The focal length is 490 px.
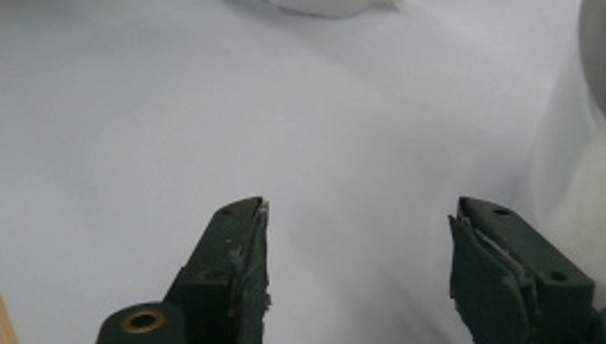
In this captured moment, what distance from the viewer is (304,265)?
14.2cm

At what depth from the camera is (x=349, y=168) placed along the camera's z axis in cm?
16.4

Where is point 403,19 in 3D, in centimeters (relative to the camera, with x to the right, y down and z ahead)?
(4.4, -6.6, 21.6)

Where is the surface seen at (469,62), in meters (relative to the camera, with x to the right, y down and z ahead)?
(0.065, -0.042, 0.192)

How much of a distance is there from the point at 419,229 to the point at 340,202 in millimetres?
26

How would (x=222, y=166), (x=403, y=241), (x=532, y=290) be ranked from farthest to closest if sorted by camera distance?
(x=222, y=166) → (x=403, y=241) → (x=532, y=290)

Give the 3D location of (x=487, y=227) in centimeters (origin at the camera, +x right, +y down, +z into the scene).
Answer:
(3.3, 1.0, 8.7)

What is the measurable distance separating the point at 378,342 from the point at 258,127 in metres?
0.092

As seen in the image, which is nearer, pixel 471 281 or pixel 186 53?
pixel 471 281

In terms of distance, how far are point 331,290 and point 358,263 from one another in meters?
0.011

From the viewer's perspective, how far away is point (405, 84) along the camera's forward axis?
18.9 cm

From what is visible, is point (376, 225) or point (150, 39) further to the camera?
point (150, 39)

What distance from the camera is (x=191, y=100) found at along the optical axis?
0.649 feet

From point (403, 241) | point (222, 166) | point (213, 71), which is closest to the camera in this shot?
point (403, 241)

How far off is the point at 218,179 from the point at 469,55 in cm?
10.9

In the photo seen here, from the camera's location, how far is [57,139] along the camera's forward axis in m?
0.193

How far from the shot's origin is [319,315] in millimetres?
131

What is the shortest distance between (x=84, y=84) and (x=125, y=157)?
0.052 meters

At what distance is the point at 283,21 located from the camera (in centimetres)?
22.6

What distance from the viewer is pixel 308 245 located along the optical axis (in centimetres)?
14.7

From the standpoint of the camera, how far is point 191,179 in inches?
6.70

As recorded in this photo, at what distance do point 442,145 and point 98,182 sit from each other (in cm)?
12.0

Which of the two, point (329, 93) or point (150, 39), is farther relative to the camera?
point (150, 39)
